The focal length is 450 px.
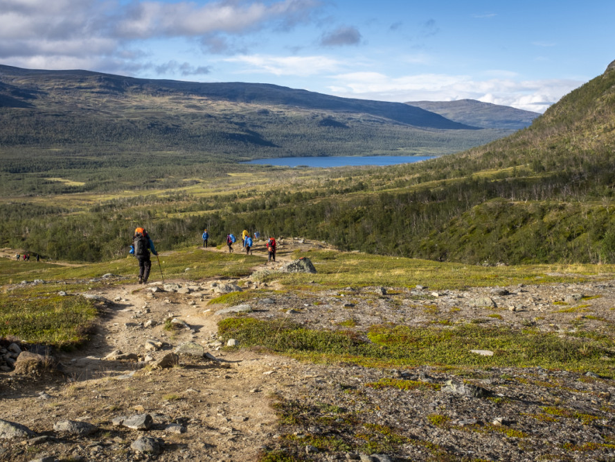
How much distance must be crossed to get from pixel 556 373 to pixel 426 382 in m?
3.65

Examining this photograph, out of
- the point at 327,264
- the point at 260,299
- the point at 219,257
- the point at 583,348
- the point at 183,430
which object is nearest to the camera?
the point at 183,430

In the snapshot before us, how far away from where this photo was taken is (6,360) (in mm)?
11321

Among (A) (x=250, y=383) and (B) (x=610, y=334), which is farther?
(B) (x=610, y=334)

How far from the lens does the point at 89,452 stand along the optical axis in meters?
6.40

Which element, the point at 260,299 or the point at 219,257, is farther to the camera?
the point at 219,257

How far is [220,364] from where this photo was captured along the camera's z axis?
12.0 m

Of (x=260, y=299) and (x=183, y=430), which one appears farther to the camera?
(x=260, y=299)

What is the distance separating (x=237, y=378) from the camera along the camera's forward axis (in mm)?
10485

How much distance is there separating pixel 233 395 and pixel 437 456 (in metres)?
4.23

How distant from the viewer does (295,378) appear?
1021 cm

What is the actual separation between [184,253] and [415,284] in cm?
3603

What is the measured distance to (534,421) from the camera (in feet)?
26.6

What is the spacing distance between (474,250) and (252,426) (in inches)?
2971

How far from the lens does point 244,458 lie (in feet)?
21.0

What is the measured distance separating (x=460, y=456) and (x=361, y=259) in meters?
39.4

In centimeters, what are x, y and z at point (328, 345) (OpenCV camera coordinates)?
(66, 359, 1408)

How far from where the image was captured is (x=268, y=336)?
575 inches

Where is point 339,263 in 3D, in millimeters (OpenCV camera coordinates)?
(2982, 3079, 41585)

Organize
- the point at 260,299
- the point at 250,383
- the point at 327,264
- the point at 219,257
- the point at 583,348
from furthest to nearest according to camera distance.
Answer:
1. the point at 219,257
2. the point at 327,264
3. the point at 260,299
4. the point at 583,348
5. the point at 250,383

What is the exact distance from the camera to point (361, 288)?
79.3ft

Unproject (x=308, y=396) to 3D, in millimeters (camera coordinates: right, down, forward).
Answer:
(20, 3333, 9022)

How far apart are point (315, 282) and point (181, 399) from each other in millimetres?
17748
